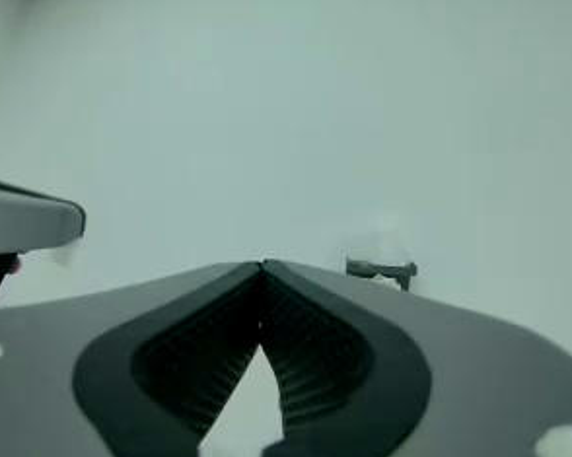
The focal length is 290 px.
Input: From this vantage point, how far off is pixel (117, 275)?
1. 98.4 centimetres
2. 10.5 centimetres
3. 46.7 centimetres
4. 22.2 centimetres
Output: 1
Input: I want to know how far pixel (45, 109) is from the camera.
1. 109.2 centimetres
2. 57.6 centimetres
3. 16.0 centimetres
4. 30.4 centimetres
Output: 1
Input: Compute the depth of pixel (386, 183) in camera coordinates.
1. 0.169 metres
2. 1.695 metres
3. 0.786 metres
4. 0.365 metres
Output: 3
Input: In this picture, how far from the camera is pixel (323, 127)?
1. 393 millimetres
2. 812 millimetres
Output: 2
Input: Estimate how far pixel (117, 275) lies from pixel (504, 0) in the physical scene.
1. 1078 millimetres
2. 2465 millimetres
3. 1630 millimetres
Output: 3
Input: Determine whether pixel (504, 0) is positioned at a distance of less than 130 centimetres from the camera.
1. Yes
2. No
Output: 1
